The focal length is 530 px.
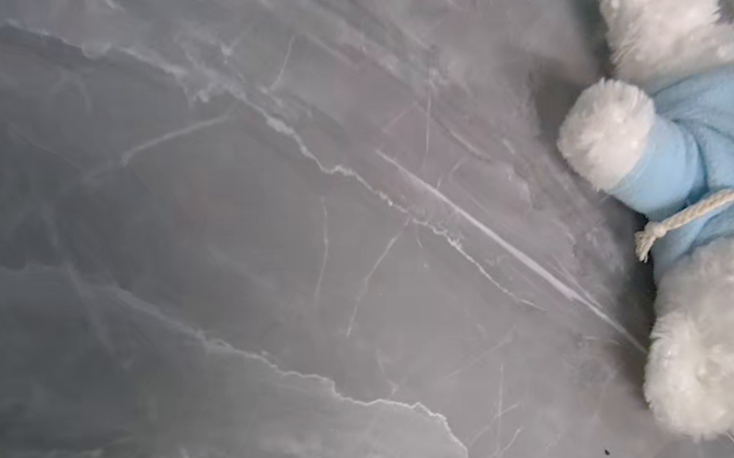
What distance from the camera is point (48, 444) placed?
0.165m

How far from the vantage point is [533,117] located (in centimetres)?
29.5

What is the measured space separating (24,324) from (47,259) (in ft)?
0.067

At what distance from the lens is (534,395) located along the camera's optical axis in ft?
0.771

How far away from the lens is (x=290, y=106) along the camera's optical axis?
0.238 metres

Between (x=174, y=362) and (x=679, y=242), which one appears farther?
(x=679, y=242)

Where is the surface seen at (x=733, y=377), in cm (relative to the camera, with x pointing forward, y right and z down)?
(21.7, 16.8, 6.3)

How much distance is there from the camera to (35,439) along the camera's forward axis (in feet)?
0.540

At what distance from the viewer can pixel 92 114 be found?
20.6cm

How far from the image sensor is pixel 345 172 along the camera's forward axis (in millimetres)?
238

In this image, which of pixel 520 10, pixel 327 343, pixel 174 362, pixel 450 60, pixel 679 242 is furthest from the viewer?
pixel 520 10

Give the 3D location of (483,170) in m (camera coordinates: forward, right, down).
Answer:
(0.268, 0.059, -0.026)

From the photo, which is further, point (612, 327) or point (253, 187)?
point (612, 327)

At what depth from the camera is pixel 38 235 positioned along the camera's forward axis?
18.6 centimetres

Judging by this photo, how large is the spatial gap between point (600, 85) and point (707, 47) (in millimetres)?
73

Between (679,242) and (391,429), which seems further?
(679,242)

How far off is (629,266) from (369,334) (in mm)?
168

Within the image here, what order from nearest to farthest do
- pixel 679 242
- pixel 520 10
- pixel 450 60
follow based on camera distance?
pixel 679 242 < pixel 450 60 < pixel 520 10

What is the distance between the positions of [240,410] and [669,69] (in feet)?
0.851

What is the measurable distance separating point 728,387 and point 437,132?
178 mm

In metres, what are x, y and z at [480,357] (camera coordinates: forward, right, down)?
(0.230, 0.051, 0.055)

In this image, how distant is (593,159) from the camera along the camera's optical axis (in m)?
0.248

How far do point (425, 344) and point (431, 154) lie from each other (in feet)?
0.284
